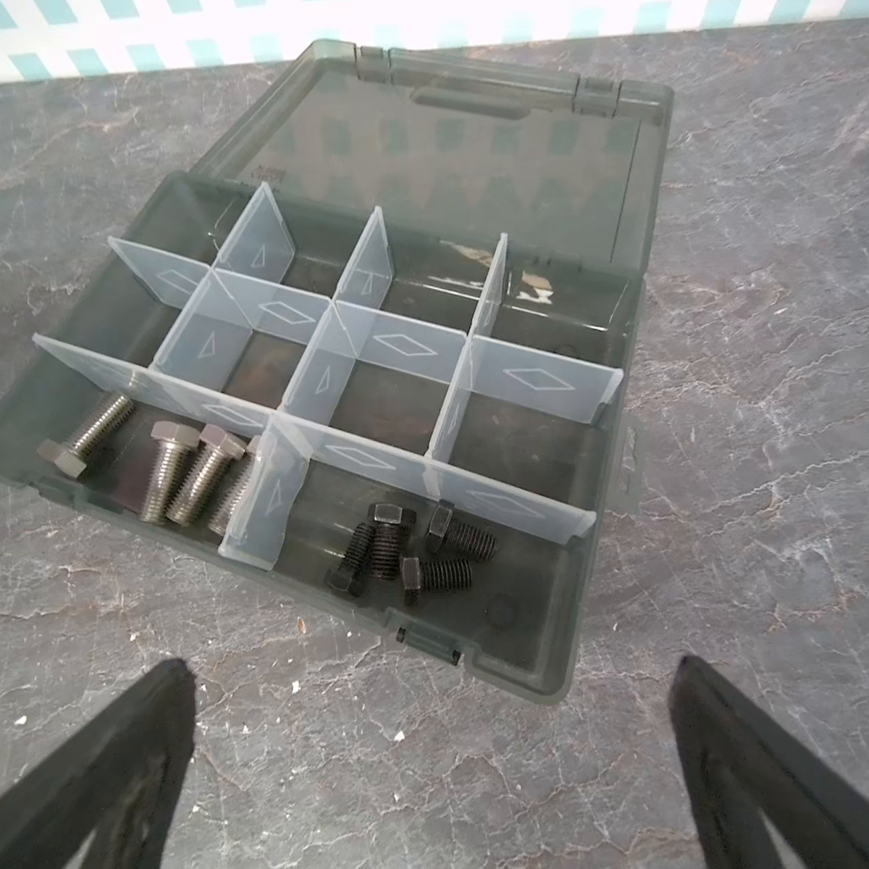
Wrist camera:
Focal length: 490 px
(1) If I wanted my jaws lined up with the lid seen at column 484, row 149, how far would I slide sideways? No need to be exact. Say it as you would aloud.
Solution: four centimetres right
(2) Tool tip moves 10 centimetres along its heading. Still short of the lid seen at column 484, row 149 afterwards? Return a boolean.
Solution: true
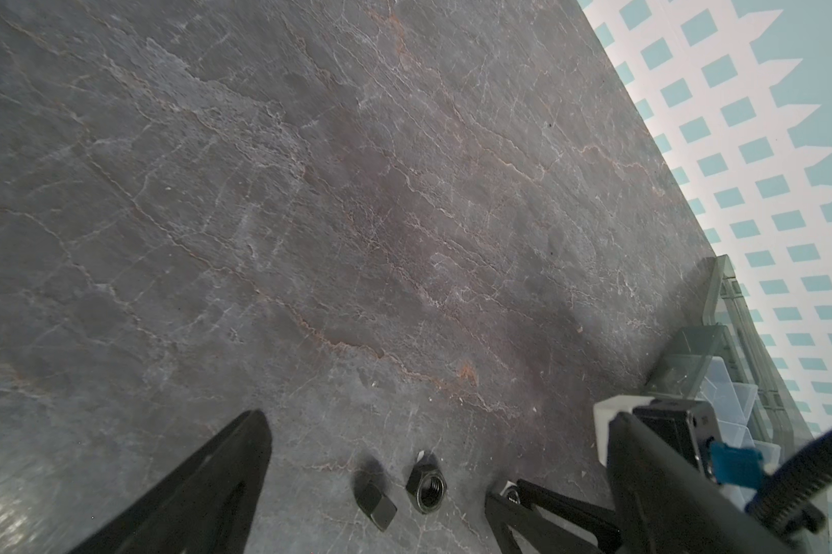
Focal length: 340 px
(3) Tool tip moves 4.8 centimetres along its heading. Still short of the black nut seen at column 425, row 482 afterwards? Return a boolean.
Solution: true
